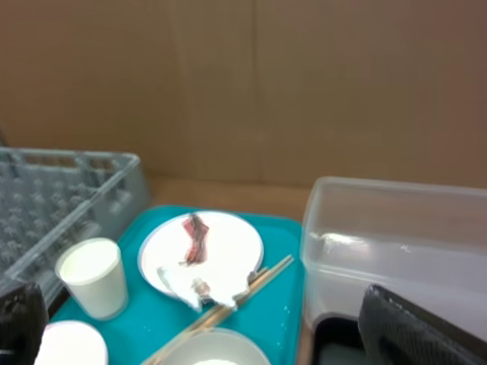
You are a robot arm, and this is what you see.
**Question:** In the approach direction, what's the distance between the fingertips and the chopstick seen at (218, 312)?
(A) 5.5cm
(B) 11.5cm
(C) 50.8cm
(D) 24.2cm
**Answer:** D

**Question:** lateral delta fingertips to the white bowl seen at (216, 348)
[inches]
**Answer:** 0.6in to the right

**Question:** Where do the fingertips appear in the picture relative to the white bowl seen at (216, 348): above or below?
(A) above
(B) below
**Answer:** A

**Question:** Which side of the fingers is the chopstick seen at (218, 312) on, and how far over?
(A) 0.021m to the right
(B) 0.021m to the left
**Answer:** A

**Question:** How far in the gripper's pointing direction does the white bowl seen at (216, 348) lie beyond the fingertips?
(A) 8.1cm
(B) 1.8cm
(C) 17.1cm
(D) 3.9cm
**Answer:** C

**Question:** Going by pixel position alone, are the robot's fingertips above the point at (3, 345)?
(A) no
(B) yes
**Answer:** B

